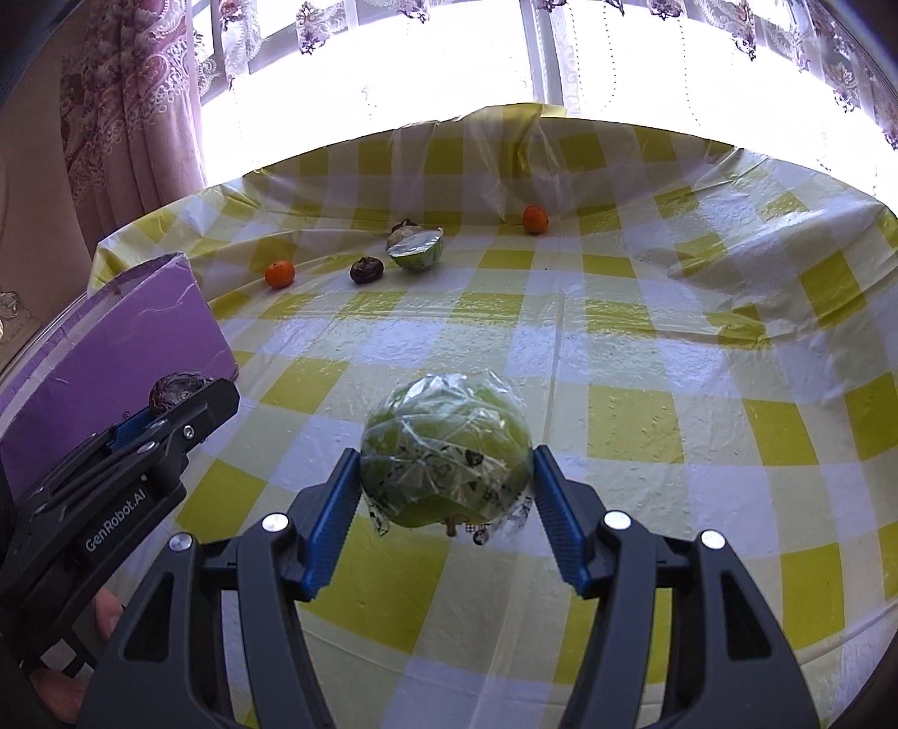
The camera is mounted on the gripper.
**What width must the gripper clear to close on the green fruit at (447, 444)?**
~2.1 inches

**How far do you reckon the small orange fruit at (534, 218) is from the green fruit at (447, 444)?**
~15.8 inches

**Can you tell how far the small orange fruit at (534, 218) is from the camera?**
~16.2 inches

